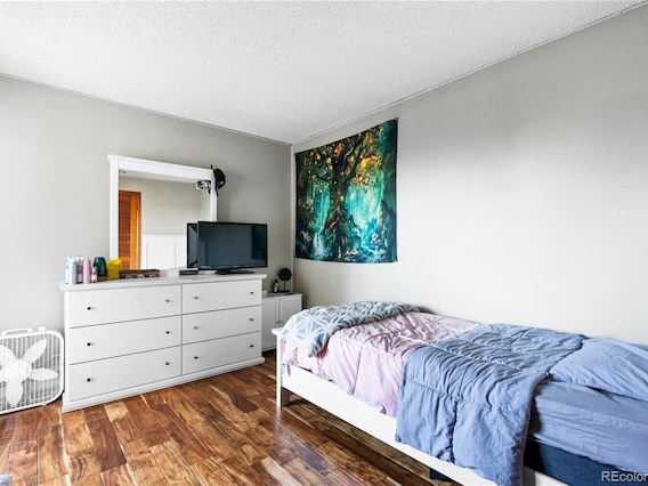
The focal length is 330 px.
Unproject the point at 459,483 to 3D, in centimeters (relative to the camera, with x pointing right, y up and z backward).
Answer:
(63, -113, -157)

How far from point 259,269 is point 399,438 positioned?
2.65 metres

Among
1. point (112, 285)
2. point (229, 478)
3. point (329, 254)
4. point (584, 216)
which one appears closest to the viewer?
point (229, 478)

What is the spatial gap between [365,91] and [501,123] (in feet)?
3.60

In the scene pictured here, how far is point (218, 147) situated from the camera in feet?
11.7

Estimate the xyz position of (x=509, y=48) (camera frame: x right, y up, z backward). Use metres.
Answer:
(1.23, 1.29, -2.23)

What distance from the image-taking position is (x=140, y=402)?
2.44 metres

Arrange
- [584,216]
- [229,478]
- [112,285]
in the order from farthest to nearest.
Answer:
1. [112,285]
2. [584,216]
3. [229,478]

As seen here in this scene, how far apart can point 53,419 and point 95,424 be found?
35 cm

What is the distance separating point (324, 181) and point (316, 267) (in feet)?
3.27

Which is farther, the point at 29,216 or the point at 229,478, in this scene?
the point at 29,216

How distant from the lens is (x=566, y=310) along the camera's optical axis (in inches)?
82.0

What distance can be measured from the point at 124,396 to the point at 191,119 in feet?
8.58

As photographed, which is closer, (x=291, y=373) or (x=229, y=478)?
(x=229, y=478)

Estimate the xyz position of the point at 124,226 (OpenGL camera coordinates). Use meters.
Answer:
(-1.80, 0.15, -2.88)

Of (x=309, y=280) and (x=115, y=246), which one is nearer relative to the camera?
(x=115, y=246)

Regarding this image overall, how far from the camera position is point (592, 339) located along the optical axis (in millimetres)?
1898

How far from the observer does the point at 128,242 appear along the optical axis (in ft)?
9.48

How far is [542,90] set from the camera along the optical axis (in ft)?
7.18

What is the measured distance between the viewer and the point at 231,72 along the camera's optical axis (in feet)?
8.01

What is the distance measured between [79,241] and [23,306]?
62 cm

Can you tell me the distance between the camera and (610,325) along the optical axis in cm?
193

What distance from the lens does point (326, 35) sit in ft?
6.67
